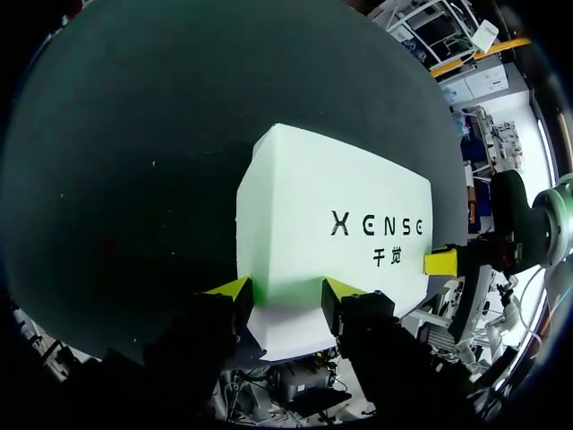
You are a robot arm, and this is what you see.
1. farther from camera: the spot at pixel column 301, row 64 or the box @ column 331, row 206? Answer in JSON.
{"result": "spot at pixel column 301, row 64"}
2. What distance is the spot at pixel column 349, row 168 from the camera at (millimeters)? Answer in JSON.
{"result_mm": 119}
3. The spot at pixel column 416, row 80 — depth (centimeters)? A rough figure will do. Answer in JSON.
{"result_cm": 30}
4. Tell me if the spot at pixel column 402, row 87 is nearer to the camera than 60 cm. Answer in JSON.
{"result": true}
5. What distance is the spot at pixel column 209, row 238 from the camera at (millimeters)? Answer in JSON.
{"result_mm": 123}
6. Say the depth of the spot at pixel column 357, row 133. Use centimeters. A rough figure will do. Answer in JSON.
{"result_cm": 18}
